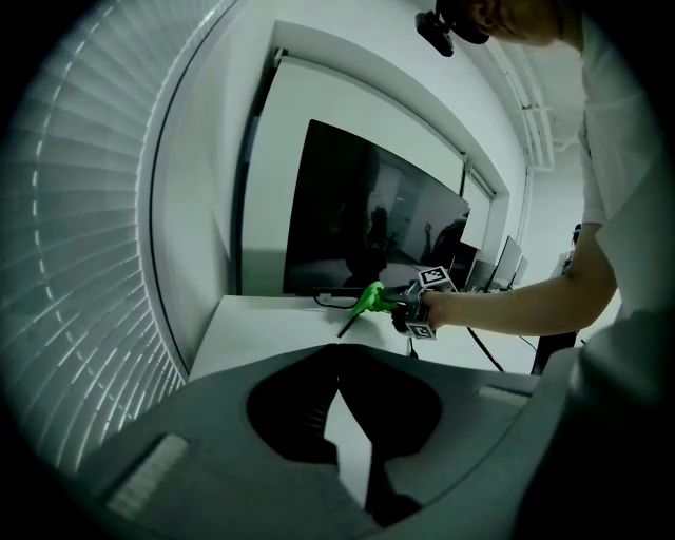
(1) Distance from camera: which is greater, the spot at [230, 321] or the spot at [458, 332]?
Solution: The spot at [458, 332]
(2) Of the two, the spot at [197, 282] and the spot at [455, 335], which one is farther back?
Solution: The spot at [455, 335]
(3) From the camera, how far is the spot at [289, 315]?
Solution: Roughly 0.443 m
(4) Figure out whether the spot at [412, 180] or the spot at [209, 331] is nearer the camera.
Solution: The spot at [209, 331]
